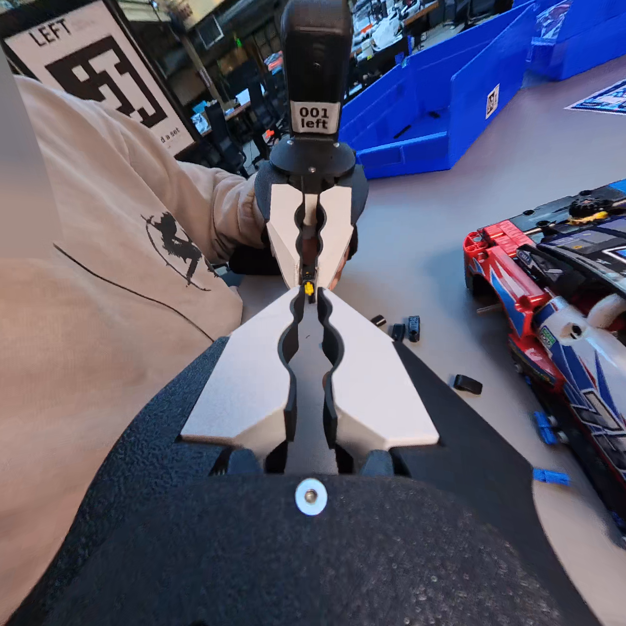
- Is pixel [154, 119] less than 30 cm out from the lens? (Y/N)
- N
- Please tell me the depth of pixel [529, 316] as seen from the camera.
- about 14.1 cm
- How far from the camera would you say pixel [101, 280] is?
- about 22.7 cm
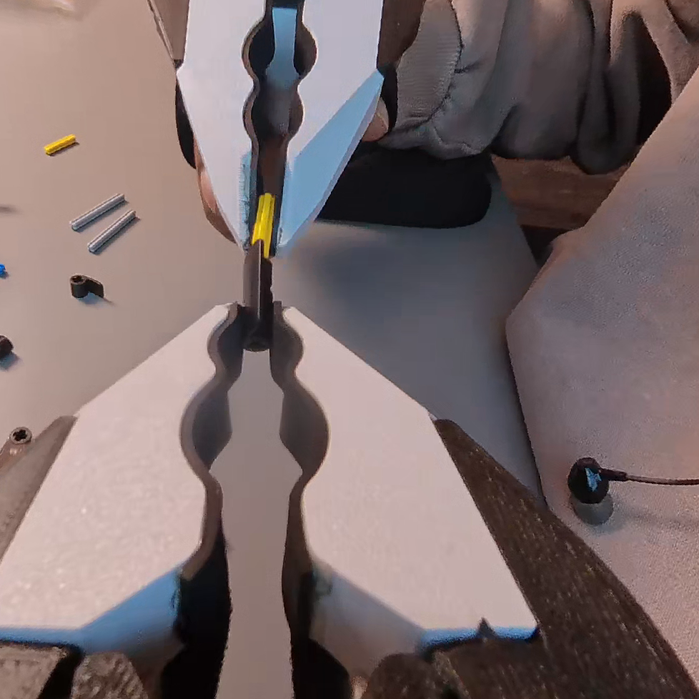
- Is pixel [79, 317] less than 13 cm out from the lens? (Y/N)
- N
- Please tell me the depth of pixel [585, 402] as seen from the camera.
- about 23.1 cm
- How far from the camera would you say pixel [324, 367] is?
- about 10.9 cm
